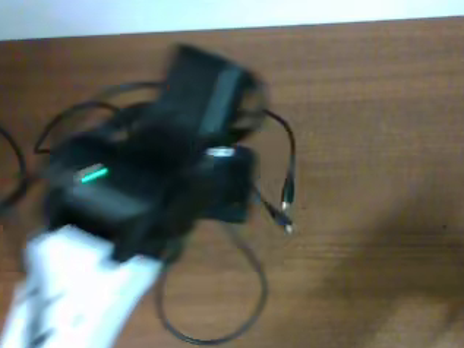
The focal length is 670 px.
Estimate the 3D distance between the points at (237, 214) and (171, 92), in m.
0.157
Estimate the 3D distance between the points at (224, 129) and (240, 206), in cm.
11.4
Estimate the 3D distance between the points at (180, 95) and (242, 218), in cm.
15.9
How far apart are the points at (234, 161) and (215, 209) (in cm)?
4.5
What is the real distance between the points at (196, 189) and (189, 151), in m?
0.031
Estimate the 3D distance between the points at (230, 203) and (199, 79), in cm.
15.6
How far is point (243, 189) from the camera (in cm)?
57.4
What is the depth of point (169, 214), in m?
0.400
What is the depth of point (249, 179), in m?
0.573
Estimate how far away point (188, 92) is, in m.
0.440
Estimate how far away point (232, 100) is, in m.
0.468
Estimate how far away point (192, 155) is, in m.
0.444
